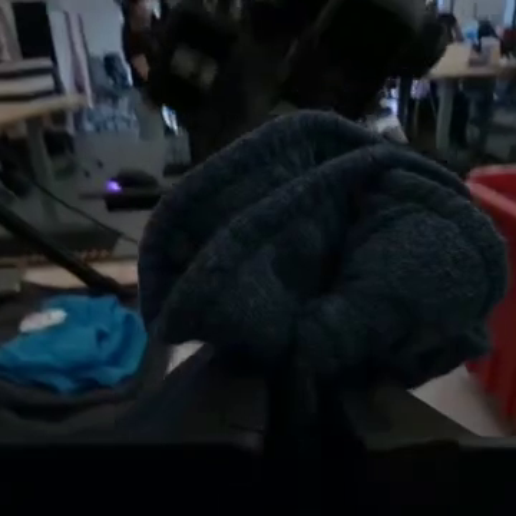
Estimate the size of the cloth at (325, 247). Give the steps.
Real span ≈ 7.5 cm
Edges: (158, 206), (503, 292)
Span in the image = √((503 − 158)² + (292 − 206)²) = 356 px
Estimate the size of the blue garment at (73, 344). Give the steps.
Real span ≈ 15.5 cm
Edges: (5, 344), (145, 344)
Span in the image = 145 − 5 = 140 px
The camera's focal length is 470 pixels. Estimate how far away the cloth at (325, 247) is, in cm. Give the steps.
Depth = focal length × real span / span in the image = 470 × 7.5 / 356 = 9.9 cm
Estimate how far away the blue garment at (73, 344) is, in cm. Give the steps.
Depth = focal length × real span / span in the image = 470 × 15.5 / 140 = 52.0 cm
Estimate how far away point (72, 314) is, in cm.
56.3
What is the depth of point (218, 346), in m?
0.087
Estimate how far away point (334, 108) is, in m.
0.269
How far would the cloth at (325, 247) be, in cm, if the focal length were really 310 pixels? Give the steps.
Depth = focal length × real span / span in the image = 310 × 7.5 / 356 = 6.5 cm
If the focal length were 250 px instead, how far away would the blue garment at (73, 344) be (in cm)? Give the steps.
Depth = focal length × real span / span in the image = 250 × 15.5 / 140 = 27.7 cm
